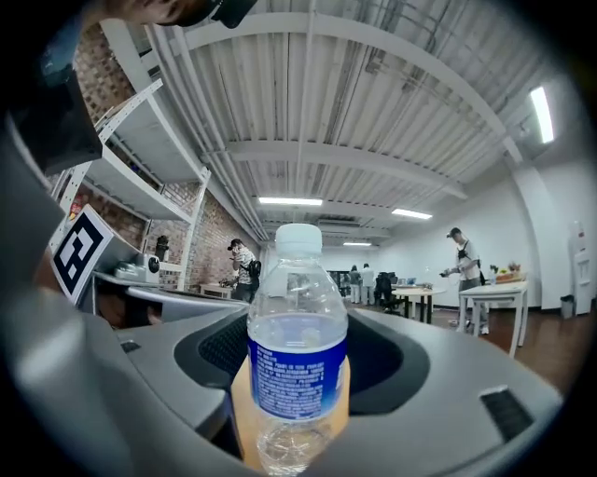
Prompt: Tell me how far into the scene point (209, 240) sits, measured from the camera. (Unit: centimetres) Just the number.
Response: 224

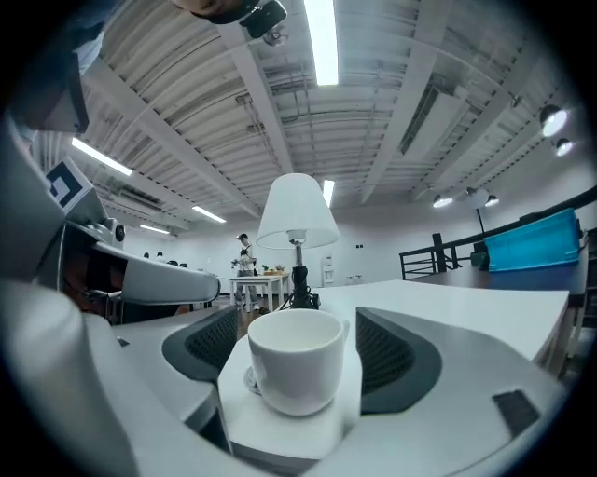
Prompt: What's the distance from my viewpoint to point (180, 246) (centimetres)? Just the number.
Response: 448

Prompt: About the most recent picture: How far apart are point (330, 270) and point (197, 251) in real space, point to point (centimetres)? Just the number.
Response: 448

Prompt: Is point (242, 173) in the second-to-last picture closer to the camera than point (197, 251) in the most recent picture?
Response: yes

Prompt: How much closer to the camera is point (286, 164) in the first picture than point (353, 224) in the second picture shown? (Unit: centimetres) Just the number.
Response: 152

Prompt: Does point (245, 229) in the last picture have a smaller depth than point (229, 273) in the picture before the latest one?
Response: no

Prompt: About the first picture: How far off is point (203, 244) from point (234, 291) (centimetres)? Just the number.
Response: 93

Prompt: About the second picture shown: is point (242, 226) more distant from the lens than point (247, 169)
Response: yes

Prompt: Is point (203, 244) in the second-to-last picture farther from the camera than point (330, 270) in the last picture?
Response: no

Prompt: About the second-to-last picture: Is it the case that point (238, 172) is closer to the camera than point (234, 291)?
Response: no

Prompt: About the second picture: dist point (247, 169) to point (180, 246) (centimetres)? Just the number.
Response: 434

